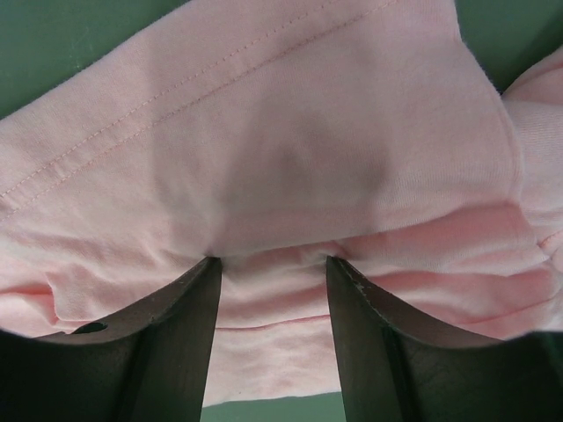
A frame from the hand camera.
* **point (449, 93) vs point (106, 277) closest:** point (449, 93)
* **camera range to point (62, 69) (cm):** 10.5
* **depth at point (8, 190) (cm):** 11.7
